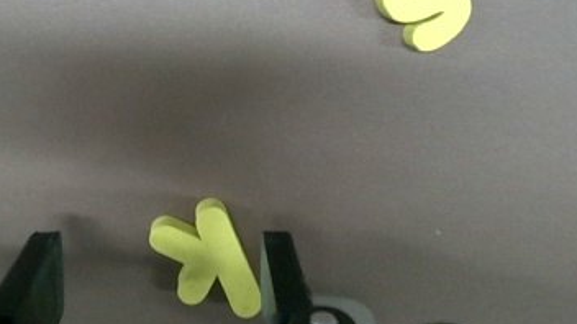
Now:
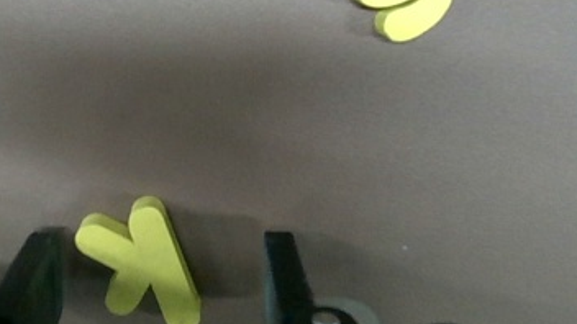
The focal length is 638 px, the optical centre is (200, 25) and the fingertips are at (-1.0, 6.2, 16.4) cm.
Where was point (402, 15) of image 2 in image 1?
[428, 28]
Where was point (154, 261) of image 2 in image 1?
[220, 255]
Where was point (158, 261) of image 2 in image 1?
[223, 255]
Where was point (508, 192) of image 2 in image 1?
[527, 179]
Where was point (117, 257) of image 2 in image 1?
[186, 253]
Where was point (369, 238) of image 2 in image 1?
[405, 225]
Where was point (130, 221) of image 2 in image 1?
[196, 221]
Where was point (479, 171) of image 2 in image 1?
[500, 161]
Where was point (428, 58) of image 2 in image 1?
[451, 64]
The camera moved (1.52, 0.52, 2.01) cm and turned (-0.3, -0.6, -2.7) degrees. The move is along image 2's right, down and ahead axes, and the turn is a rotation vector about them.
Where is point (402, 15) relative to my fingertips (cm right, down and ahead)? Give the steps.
Same point in image 1: (428, 28)
Lens distortion: small
With the camera's turn undone = (428, 28) rotated by (0.3, 0.6, 2.7) degrees = (435, 36)
Parallax in x = 435 − 402 = 33 px
Pixels from centre = 435 − 200 = 235 px
Depth = (focal length × move right − pixels from centre × move ahead) ÷ parallax = (638 × 1.52 − 235 × 2.01) ÷ 33 = (969.76 − 472.35) ÷ 33 = 497.41 ÷ 33 = 15.1 cm
Right of the camera = (x − centre x) × depth ÷ focal length = (402 − 200) × 15.1 ÷ 638 = 4.8 cm
Down from the camera = (y − centre y) × depth ÷ focal length = (15 − 25) × 15.1 ÷ 638 = -0.2 cm
Offset = (right, down, depth) − fingertips = (4.8, -0.2, 15.1) − (-1.0, 6.2, 16.4) = (5.8, -6.4, -1.3) cm
Would the fingertips close on that exact spot? no
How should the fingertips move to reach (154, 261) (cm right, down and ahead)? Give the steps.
Same point in image 1: (220, 255)
Lens distortion: small
With the camera's turn undone = (220, 255) rotated by (0.3, 0.6, 2.7) degrees = (216, 252)
Parallax in x = 216 − 154 = 62 px
Pixels from centre = 216 − 200 = 16 px
Depth = (focal length × move right − pixels from centre × move ahead) ÷ parallax = (638 × 1.52 − 16 × 2.01) ÷ 62 = (969.76 − 32.16) ÷ 62 = 937.6 ÷ 62 = 15.1 cm
Right of the camera = (x − centre x) × depth ÷ focal length = (154 − 200) × 15.1 ÷ 638 = -1.1 cm
Down from the camera = (y − centre y) × depth ÷ focal length = (261 − 25) × 15.1 ÷ 638 = 5.6 cm
Offset = (right, down, depth) − fingertips = (-1.1, 5.6, 15.1) − (-1.0, 6.2, 16.4) = (-0.1, -0.6, -1.3) cm
Would the fingertips close on that exact spot? yes
